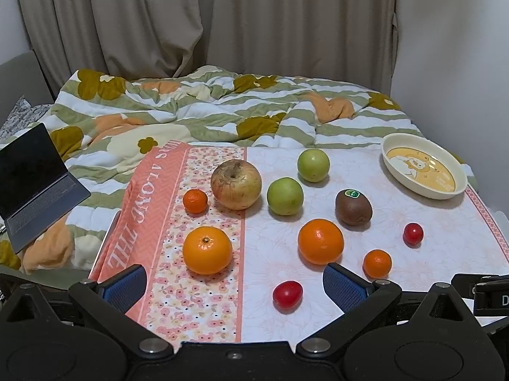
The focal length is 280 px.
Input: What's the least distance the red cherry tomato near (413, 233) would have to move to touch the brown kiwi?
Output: 2 in.
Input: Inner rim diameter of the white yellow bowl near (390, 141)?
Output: 8 in.
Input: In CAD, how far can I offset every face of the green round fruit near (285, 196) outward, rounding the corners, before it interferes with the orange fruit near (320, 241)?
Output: 2 in.
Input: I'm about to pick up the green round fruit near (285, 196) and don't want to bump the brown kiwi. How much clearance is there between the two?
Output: 2 in.
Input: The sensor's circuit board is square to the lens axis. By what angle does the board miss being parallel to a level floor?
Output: 49°.
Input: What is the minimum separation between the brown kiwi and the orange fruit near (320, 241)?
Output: 2 in.
